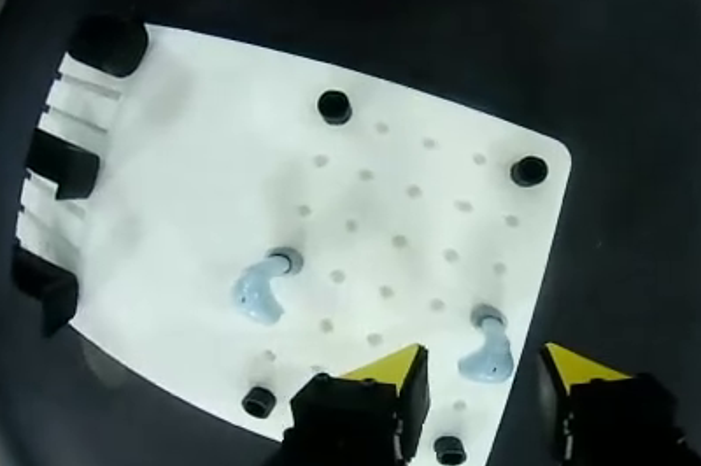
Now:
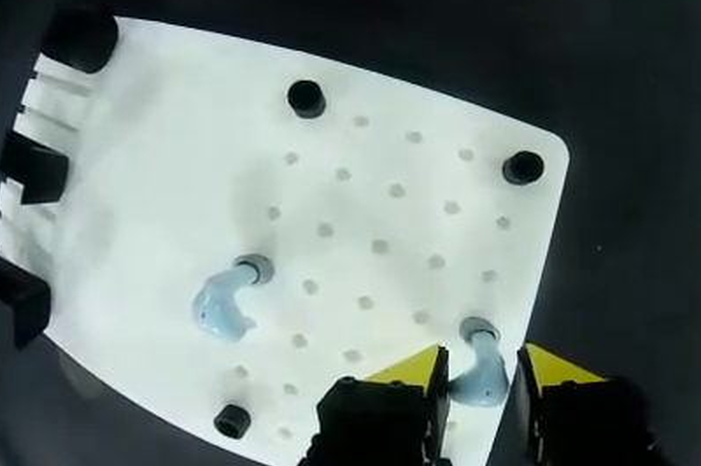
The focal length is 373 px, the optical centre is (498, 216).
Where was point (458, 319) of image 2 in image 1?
[469, 307]
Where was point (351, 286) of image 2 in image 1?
[373, 276]
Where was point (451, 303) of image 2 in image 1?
[463, 292]
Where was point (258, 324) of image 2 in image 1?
[287, 311]
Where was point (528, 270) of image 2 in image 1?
[533, 264]
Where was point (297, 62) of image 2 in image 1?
[325, 73]
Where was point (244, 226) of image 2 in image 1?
[276, 222]
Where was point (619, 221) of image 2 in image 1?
[619, 220]
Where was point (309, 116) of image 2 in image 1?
[336, 123]
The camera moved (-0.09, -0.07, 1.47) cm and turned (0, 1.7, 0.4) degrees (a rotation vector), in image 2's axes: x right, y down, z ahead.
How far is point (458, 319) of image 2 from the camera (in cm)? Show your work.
Match in image 1: (469, 307)
Lens distortion: small
With the camera's turn undone = (469, 307) rotated by (0, -1.7, -0.4) degrees = (458, 307)
Disparity in y = 307 - 319 = -12 px
Pixels from centre = 307 - 216 = 91 px
Depth = (focal length * move down - pixels from centre * move ahead) / disparity = (373 * (-0.07) - 91 * 1.47) / (-12) = (-26.11 - 133.77) / (-12) = -159.88 / (-12) = 13.3 cm
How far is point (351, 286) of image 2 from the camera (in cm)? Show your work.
Match in image 1: (373, 276)
Lens distortion: too large to triangulate
Depth by eye: about 11.7 cm
